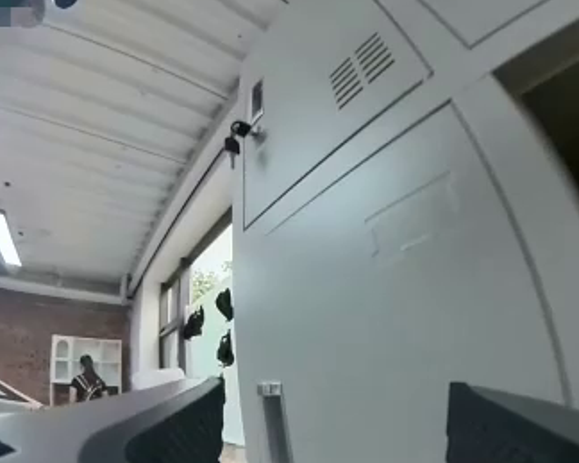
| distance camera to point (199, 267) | 112.3 in |
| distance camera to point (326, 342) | 7.5 in |
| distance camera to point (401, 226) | 6.3 in |
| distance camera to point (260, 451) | 8.9 in |
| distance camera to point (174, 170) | 92.6 in |
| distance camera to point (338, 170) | 8.8 in |
